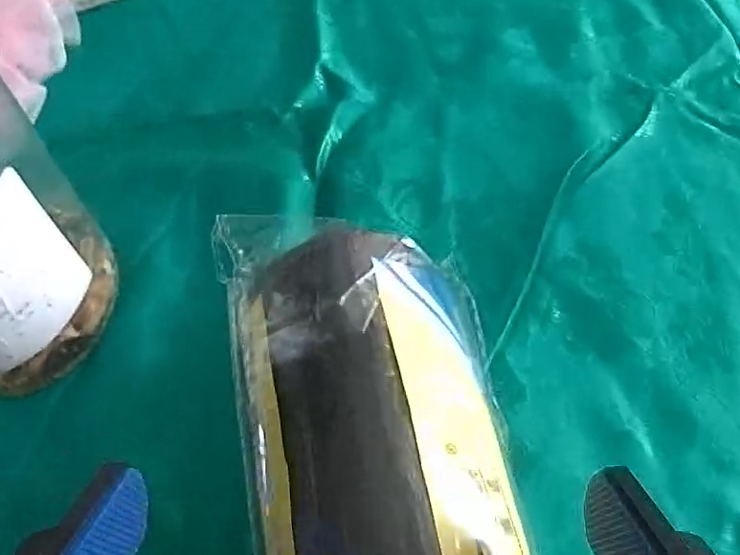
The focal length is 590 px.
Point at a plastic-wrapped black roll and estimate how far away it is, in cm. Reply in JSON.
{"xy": [389, 488], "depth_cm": 11.9}
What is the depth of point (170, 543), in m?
0.17
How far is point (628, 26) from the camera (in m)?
0.28
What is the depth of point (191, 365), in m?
0.20
